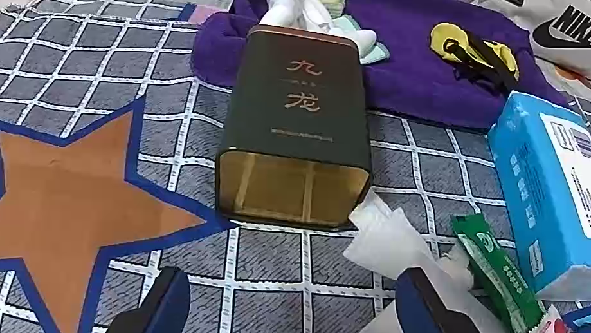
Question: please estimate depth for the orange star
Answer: About 211mm.

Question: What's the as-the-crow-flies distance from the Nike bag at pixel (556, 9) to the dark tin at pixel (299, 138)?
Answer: About 452mm.

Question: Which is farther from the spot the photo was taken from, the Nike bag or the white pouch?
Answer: The Nike bag.

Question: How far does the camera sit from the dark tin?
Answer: About 195mm.

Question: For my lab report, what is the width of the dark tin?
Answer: About 75mm.

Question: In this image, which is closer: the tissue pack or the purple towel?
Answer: The tissue pack.

